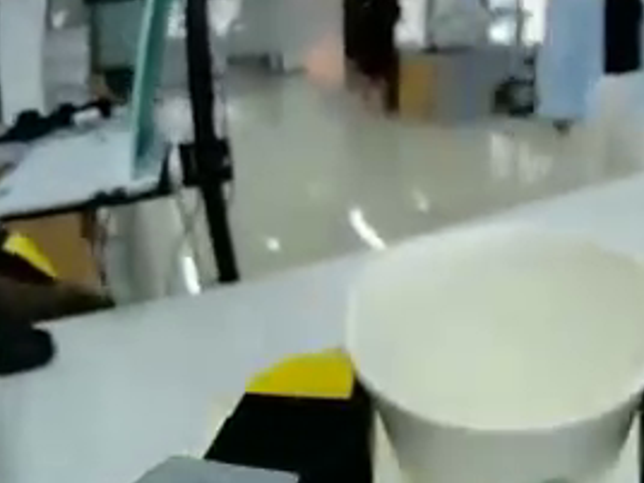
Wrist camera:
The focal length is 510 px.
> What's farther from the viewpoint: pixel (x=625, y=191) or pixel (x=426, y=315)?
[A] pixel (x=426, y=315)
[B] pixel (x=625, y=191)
B
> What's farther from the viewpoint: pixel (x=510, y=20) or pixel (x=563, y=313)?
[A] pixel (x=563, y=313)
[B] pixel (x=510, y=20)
B
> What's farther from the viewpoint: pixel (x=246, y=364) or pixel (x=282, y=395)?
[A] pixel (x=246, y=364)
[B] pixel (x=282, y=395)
A
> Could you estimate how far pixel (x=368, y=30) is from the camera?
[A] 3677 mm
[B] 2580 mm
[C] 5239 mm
C
